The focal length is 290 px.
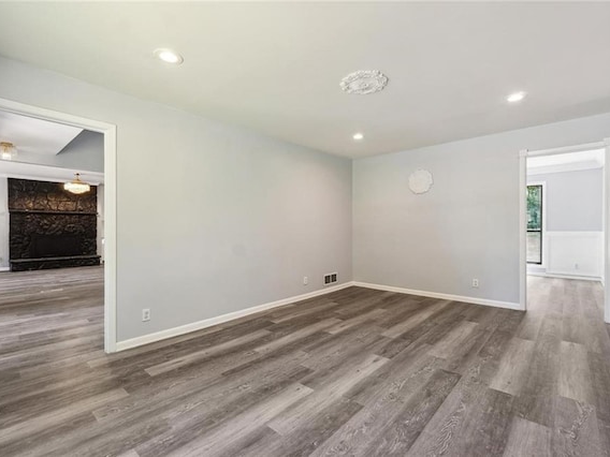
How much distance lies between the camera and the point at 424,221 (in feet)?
15.8

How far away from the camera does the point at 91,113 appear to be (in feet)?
8.90

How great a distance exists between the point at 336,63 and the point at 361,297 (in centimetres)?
356

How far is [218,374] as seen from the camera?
2.34 meters

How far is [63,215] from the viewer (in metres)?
9.35

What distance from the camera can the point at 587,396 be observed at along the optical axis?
1927 mm

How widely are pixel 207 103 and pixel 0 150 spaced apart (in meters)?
4.67

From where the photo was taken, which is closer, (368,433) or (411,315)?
(368,433)

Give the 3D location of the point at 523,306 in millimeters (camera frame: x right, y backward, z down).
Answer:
(3047, -3900, 1084)

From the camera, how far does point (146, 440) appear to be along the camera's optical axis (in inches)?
63.6

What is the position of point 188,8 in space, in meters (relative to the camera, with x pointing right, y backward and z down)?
(-0.70, -1.74, -1.32)

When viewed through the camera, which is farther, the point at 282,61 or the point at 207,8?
the point at 282,61

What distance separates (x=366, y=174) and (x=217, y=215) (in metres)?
3.14

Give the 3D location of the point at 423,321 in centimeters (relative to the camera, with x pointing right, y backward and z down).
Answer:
(149, -354, 116)

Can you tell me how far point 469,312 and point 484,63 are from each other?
3037 mm

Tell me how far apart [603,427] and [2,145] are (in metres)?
8.03

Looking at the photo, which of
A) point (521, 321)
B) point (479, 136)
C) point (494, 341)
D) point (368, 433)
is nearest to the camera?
point (368, 433)

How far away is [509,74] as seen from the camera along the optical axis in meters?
2.41

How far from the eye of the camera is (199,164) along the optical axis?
3463mm

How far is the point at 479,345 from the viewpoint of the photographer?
2789 millimetres

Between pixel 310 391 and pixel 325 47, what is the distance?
8.23ft

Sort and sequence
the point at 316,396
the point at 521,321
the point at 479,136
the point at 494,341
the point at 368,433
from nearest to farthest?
the point at 368,433
the point at 316,396
the point at 494,341
the point at 521,321
the point at 479,136

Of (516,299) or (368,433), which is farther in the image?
(516,299)
